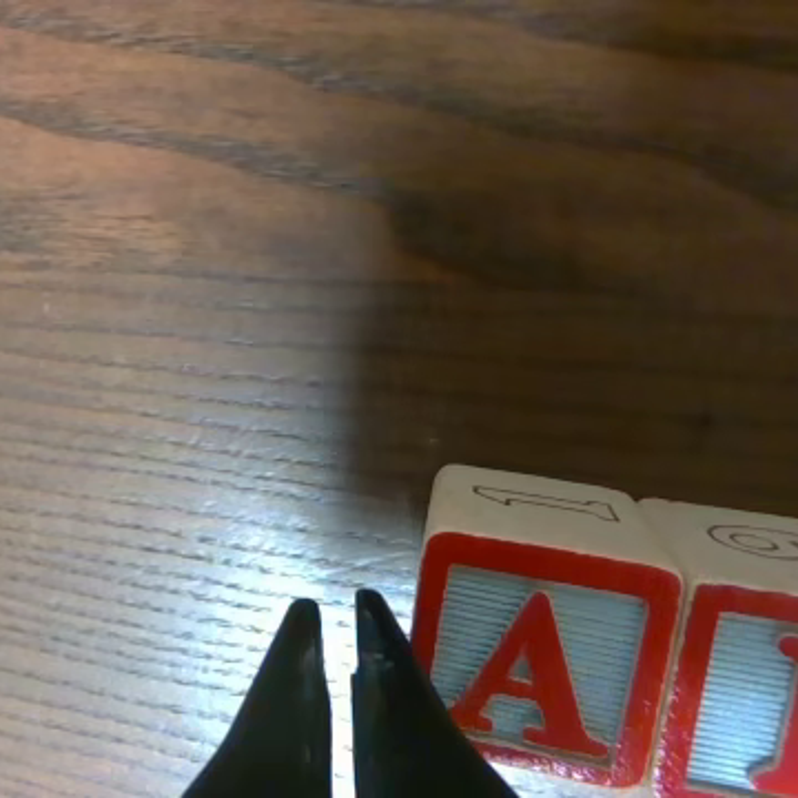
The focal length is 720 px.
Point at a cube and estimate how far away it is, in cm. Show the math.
Pixel: (548, 584)
Endpoints: (417, 605), (670, 648)
Size in the image = sqrt((670 - 417)^2 + (648 - 605)^2) = 257 px
True size: about 2.9 cm
Distance from the camera = focal length * true size / size in the image = 720 * 2.9 / 257 = 8.1 cm
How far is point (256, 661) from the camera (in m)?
0.13
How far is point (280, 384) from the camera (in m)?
0.12
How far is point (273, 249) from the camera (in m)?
0.11
